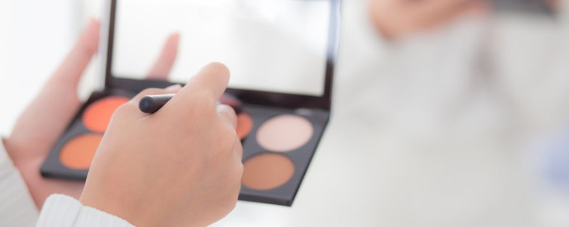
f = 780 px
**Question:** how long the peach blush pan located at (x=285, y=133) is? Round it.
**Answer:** 4 centimeters.

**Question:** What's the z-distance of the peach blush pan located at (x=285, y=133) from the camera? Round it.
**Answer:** 49 centimeters.

